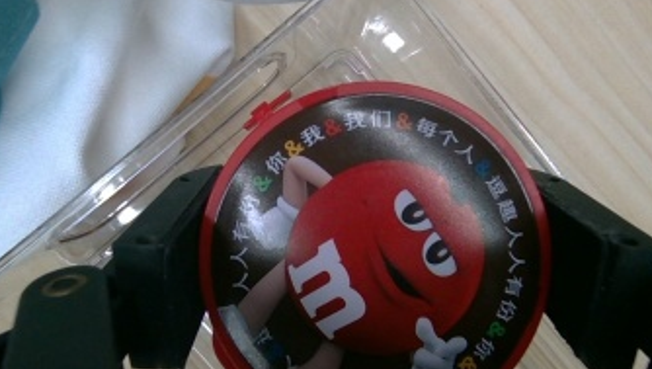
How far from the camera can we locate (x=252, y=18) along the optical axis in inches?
7.17

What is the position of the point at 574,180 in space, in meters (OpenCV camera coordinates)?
(0.116, -0.002, 0.196)

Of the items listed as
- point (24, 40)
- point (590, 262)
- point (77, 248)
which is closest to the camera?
point (590, 262)

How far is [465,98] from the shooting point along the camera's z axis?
0.625ft

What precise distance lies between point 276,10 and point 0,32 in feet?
0.355

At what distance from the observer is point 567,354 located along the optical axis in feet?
0.649

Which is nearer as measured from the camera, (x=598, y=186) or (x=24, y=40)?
(x=24, y=40)

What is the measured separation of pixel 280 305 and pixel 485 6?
174 mm

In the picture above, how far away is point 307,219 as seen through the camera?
7.5cm

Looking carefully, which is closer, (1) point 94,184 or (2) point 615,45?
(1) point 94,184

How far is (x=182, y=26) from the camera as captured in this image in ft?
0.491

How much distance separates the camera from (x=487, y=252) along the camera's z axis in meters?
0.075

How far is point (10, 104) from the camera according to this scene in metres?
0.120

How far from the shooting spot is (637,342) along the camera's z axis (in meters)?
0.070

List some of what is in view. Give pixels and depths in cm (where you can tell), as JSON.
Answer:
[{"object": "clear plastic tray", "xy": [157, 166]}, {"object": "round red candy tin", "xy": [373, 246], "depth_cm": 7.5}]

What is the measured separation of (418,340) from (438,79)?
0.461 ft

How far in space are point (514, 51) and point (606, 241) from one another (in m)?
0.149

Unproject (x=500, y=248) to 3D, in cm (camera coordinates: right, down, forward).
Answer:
(3.1, 1.1, 7.5)
